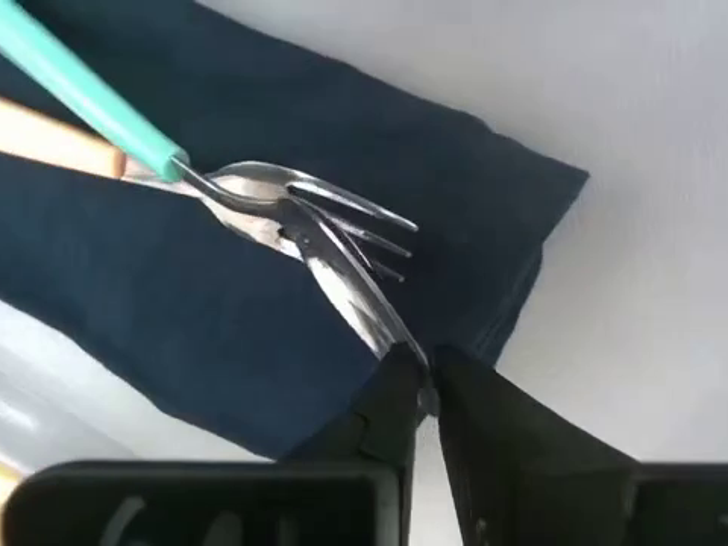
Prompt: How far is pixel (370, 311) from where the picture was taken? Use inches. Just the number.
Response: 4.9

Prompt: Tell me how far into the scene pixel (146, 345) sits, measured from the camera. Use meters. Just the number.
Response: 0.162

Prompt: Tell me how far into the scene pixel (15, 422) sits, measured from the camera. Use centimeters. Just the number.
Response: 19.3

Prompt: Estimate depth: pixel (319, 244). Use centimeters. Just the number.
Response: 13.0

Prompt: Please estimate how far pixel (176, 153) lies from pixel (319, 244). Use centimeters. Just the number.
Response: 4.6

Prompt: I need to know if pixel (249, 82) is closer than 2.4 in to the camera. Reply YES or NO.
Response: NO

